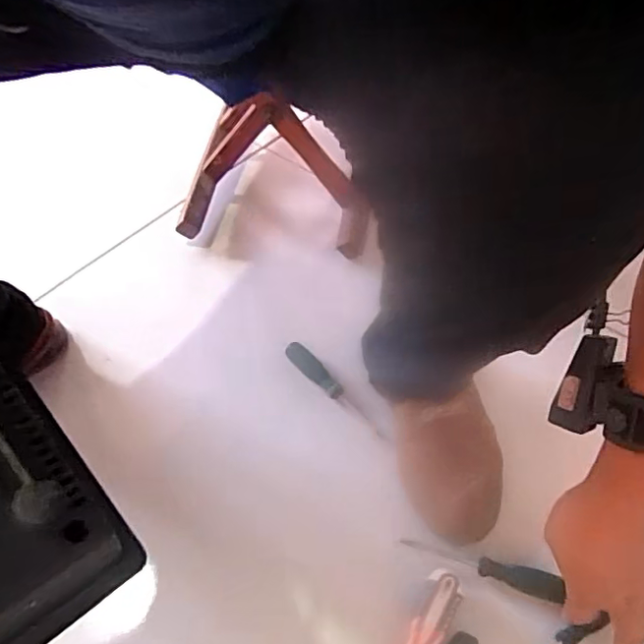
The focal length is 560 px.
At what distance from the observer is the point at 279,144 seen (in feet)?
3.082

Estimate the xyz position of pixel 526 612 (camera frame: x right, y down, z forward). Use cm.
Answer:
(18.0, 25.7, 46.0)

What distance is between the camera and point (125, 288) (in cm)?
74.7

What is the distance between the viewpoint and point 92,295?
721 millimetres

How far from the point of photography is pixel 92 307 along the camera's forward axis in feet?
2.345

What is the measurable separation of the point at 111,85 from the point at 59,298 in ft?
1.011

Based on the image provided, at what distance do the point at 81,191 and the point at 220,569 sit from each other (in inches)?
19.94

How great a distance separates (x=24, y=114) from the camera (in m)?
0.709

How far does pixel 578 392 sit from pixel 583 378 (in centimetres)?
1.1

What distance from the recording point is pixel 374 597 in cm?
50.2

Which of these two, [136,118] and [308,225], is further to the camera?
[308,225]

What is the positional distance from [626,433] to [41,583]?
1.092 feet

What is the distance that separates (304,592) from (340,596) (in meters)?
0.038

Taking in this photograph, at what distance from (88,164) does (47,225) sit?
0.370ft

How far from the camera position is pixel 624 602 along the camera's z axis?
0.381 metres

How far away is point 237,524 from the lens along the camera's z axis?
0.606 meters

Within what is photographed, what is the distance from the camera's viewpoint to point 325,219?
0.973m

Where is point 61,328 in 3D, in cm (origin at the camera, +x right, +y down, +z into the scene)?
(-30.8, 1.4, 67.8)

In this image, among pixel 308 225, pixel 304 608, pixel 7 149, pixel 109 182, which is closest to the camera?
pixel 304 608

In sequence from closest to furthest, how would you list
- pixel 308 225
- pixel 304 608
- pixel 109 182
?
pixel 304 608 → pixel 109 182 → pixel 308 225

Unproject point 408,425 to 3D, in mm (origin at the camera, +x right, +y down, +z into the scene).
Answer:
(83, 102, 524)

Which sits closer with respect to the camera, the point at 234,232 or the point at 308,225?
the point at 234,232
